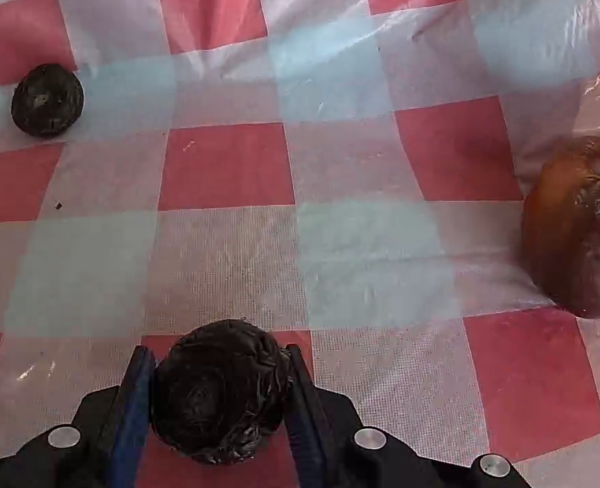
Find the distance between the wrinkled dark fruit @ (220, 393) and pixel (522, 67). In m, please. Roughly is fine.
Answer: Best guess: 0.20 metres.
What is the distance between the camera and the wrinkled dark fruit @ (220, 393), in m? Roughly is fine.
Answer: Maybe 0.10 metres.
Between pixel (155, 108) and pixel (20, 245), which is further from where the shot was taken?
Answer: Pixel (155, 108), by depth.
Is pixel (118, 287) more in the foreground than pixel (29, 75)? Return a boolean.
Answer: True
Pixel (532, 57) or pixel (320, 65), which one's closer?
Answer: Should be pixel (532, 57).
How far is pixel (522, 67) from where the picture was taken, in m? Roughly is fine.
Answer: Its depth is about 0.18 metres.
